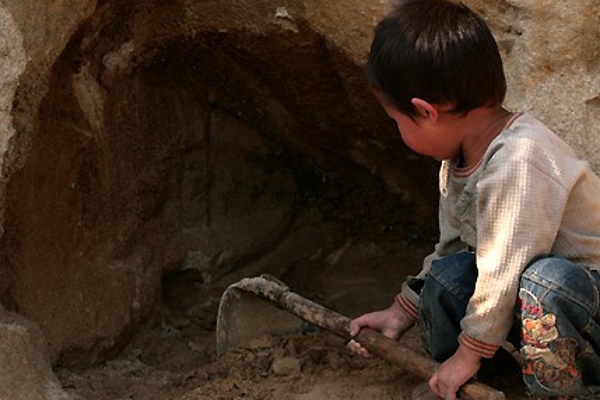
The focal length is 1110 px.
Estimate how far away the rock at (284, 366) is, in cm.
239.5
